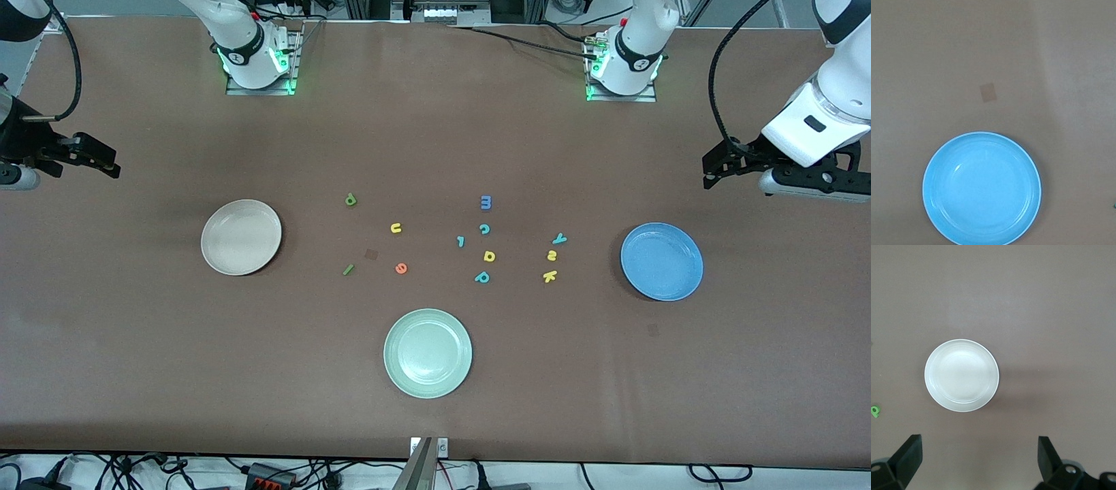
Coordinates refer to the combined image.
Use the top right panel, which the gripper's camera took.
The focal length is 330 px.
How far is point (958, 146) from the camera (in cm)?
55.7
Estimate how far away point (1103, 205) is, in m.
0.567
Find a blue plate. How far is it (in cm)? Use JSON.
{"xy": [982, 192], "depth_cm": 56.7}
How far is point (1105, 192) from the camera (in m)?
0.565
